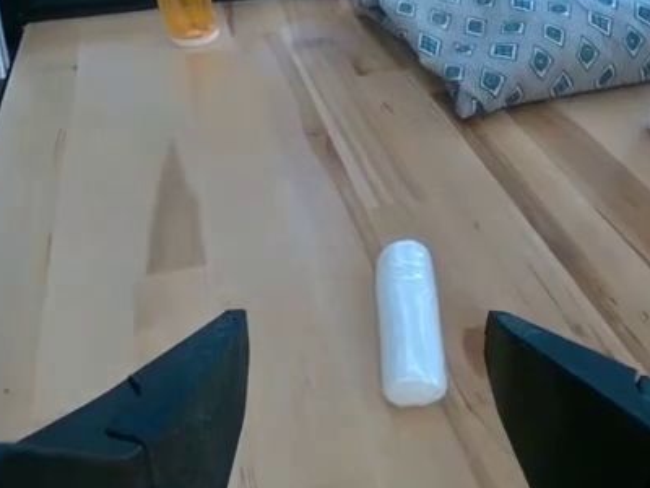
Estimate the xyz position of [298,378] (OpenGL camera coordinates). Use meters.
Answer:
(-0.012, -0.060, -0.233)

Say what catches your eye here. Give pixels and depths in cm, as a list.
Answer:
- roll [410, 321]: 22.6 cm

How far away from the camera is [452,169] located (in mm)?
336

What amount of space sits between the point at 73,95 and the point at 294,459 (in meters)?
0.336

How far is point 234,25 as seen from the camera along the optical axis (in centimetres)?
48.8

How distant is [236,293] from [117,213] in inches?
3.87

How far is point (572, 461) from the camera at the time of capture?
75 mm

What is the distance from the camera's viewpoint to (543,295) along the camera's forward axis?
0.869 feet

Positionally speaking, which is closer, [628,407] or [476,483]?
[628,407]

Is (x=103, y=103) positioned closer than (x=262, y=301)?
No

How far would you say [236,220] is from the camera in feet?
0.997

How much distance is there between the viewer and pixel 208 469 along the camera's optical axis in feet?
0.260

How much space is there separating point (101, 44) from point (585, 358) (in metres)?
0.492

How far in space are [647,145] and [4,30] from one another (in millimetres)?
519

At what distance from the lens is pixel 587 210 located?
1.015ft

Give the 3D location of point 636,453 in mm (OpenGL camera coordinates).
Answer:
(37, -25, -62)

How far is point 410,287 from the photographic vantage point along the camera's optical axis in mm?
239

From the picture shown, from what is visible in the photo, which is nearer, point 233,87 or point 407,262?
point 407,262
